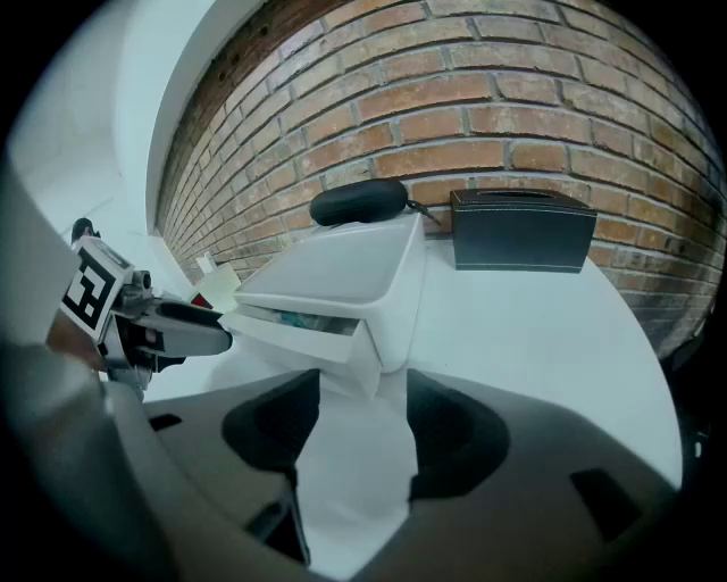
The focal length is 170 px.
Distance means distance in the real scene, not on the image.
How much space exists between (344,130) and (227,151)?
1.364 feet

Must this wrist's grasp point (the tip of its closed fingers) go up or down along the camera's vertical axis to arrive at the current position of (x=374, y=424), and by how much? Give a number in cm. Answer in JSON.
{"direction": "down", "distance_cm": 5.3}

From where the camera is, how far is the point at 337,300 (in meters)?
0.11

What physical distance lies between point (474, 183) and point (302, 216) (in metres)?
0.40

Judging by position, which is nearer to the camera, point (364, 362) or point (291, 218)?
point (364, 362)

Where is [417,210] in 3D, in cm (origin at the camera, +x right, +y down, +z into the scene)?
(8.1, -11.5, 23.5)

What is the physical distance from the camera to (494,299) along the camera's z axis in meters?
0.17

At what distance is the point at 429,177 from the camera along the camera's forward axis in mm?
265

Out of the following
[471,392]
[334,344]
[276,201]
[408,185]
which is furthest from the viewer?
[276,201]

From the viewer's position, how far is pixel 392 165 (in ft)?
0.90

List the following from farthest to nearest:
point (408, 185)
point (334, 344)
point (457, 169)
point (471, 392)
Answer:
1. point (408, 185)
2. point (457, 169)
3. point (334, 344)
4. point (471, 392)

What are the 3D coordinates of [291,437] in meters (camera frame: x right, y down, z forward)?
(-0.033, 0.069, 0.061)

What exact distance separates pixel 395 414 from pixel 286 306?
0.12 metres

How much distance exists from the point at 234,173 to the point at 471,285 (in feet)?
2.26

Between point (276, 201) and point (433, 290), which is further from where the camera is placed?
point (276, 201)

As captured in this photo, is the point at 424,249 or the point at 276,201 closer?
the point at 424,249

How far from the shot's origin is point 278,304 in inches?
5.25

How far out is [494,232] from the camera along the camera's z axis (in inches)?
6.98

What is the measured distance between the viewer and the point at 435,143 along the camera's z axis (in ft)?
0.74

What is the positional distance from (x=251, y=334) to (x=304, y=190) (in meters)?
0.38

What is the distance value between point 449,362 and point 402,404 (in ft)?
0.18

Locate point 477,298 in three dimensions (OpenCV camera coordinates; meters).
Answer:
(0.137, 0.012, 0.182)

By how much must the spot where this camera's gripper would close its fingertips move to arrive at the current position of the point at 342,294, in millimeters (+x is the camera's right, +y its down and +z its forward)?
(-7, -48, 12)

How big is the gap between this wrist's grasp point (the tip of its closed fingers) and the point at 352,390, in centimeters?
1.8

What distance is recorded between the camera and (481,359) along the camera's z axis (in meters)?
0.13

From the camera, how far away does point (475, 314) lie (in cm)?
16.6

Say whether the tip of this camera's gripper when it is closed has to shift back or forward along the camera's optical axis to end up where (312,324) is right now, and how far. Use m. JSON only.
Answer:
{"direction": "forward", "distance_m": 0.042}
